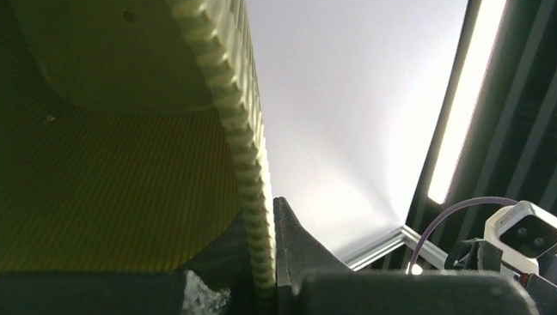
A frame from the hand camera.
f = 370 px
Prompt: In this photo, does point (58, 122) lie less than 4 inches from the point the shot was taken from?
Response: No.

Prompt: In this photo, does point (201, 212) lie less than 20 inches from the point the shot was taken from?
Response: Yes.

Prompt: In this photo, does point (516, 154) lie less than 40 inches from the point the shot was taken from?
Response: No.

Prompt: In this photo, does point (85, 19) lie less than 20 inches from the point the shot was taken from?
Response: Yes.

